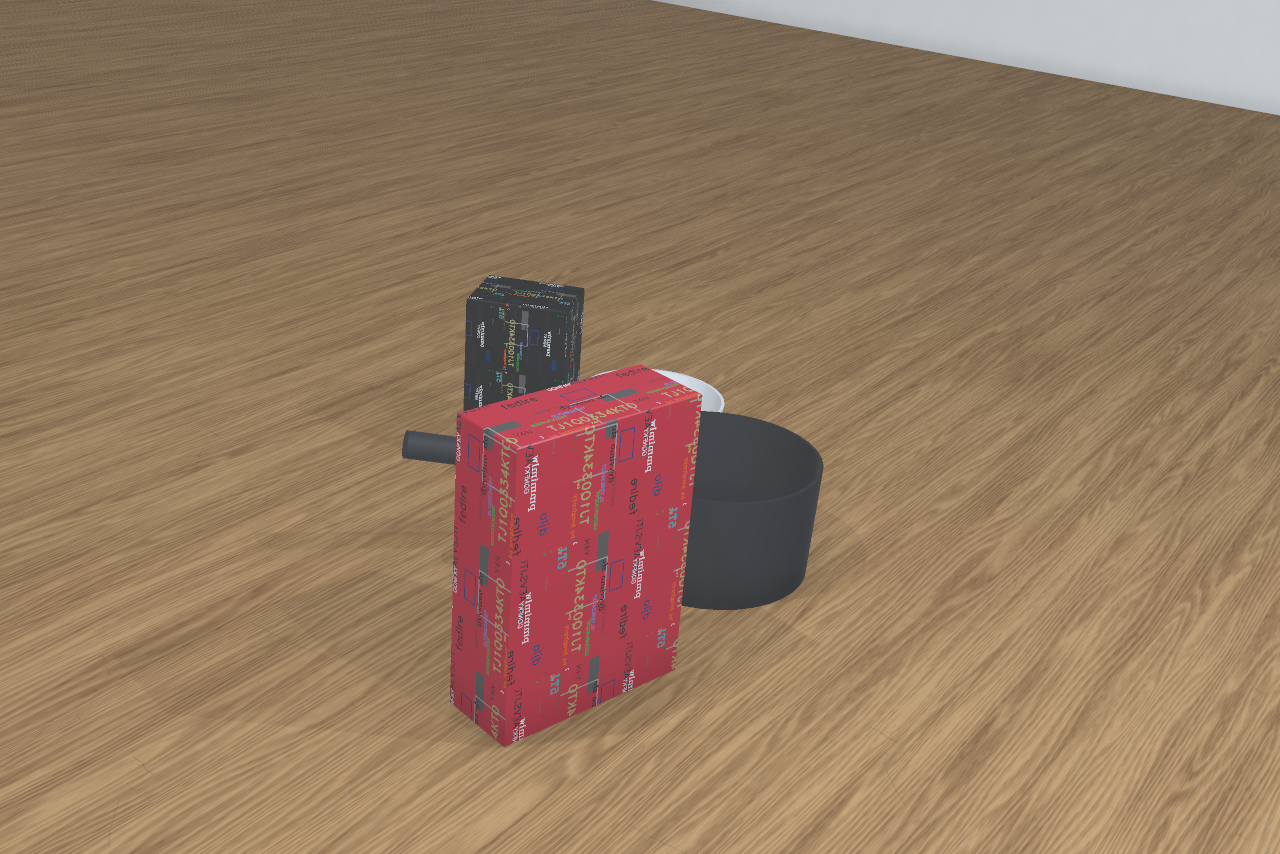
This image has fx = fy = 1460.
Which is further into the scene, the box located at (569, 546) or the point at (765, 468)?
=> the point at (765, 468)
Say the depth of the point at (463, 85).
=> 2.82 m
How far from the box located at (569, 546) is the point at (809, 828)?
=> 0.23 m
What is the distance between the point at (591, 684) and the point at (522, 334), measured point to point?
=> 0.37 m
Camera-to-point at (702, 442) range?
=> 1.26 m
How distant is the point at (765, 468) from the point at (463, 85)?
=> 1.77 m
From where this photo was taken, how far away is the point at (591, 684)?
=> 1.00 m
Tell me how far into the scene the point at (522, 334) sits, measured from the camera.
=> 1.26 m
